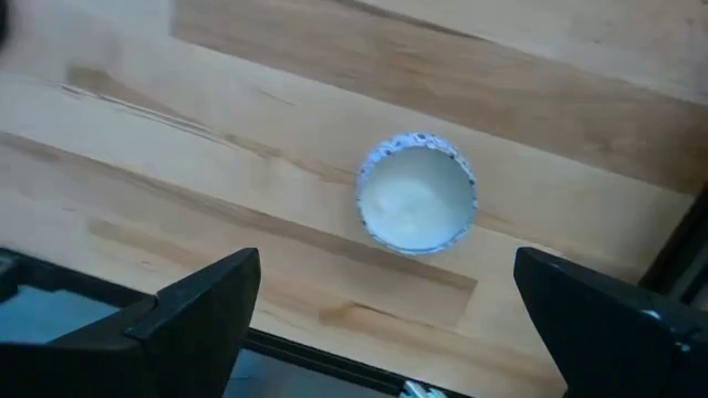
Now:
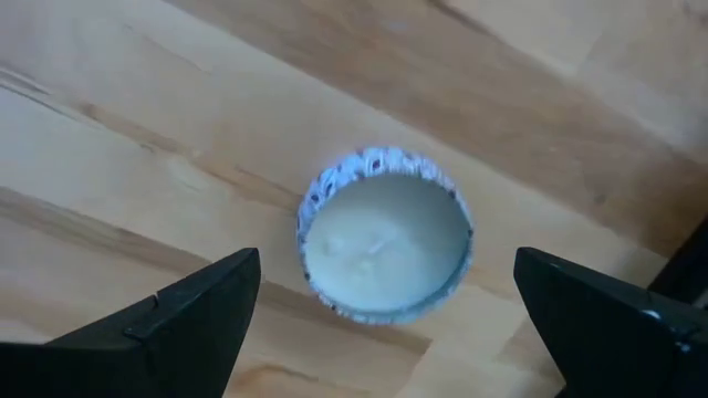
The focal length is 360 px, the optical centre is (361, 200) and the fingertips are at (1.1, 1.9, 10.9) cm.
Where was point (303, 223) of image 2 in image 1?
[358, 189]
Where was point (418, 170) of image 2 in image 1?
[425, 144]
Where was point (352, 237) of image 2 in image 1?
[394, 196]
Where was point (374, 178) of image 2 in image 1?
[397, 153]
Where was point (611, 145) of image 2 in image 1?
[605, 104]
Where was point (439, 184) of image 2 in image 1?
[442, 151]
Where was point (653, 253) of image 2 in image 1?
[675, 193]
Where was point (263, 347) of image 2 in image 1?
[347, 289]
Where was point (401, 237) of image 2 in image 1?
[425, 193]
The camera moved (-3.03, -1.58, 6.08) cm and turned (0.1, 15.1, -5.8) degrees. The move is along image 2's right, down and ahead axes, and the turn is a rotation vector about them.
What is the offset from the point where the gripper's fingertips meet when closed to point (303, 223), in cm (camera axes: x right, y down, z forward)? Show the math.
Match in image 1: (358, 189)
Lens distortion: small
Without the rotation = (358, 189) rotated by (-0.1, -15.1, 5.8) degrees = (262, 184)
Parallax in x = 262 - 303 = -41 px
Pixels from centre = 262 - 361 = -99 px
Depth = (focal length * move right - pixels from centre * move ahead) / parallax = (360 * (-3.03) - (-99) * 6.08) / (-41) = (-1090.8 - (-601.92)) / (-41) = -488.88 / (-41) = 11.9 cm
Right of the camera = (x - centre x) * depth / focal length = (303 - 361) * 11.9 / 360 = -1.9 cm
Down from the camera = (y - centre y) * depth / focal length = (223 - 200) * 11.9 / 360 = 0.8 cm
Offset = (right, down, depth) - fingertips = (-1.9, 0.8, 11.9) - (1.1, 1.9, 10.9) = (-3.0, -1.1, 1.0) cm
Between the fingers? maybe
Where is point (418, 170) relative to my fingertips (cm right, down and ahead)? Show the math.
Match in image 1: (425, 144)
Lens distortion: small
Without the rotation = (425, 144) rotated by (-0.1, -15.1, 5.8) degrees = (335, 147)
Parallax in x = 335 - 418 = -83 px
Pixels from centre = 335 - 361 = -26 px
Depth = (focal length * move right - pixels from centre * move ahead) / parallax = (360 * (-3.03) - (-26) * 6.08) / (-83) = (-1090.8 - (-158.08)) / (-83) = -932.72 / (-83) = 11.2 cm
Right of the camera = (x - centre x) * depth / focal length = (418 - 361) * 11.2 / 360 = 1.8 cm
Down from the camera = (y - centre y) * depth / focal length = (170 - 200) * 11.2 / 360 = -0.9 cm
Offset = (right, down, depth) - fingertips = (1.8, -0.9, 11.2) - (1.1, 1.9, 10.9) = (0.7, -2.8, 0.3) cm
Between the fingers? no
